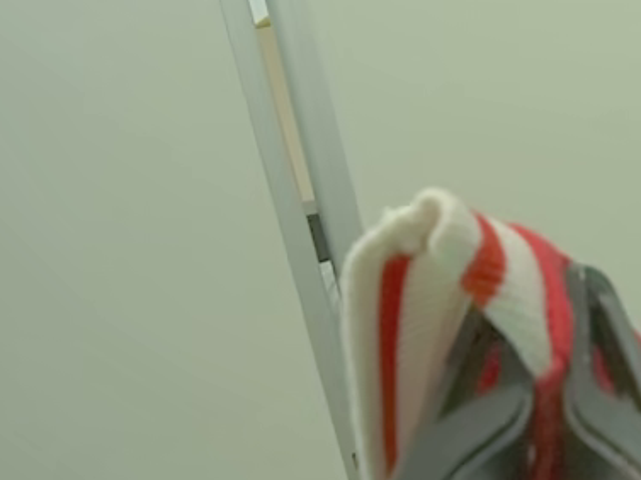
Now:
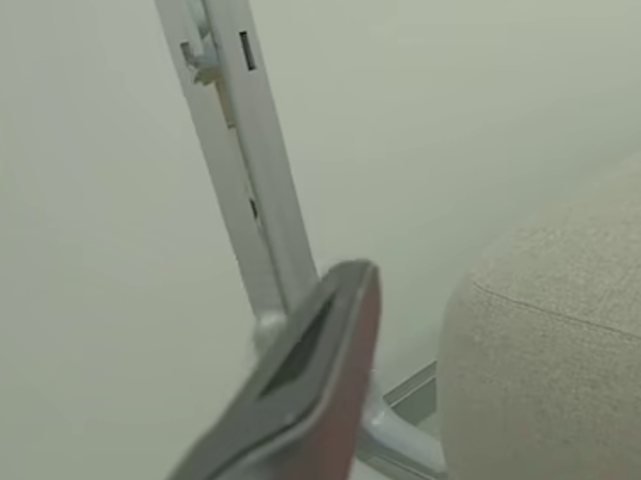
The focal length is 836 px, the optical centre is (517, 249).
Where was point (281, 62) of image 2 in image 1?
hidden
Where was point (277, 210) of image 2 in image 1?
out of view
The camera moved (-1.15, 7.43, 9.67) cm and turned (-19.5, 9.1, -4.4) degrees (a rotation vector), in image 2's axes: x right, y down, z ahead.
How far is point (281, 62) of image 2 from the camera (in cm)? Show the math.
Match in image 1: hidden, so can't triangulate
Estimated depth ≈ 76.7 cm
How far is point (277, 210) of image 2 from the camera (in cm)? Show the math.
Match in image 1: out of view, so can't triangulate
Estimated depth ≈ 79.0 cm
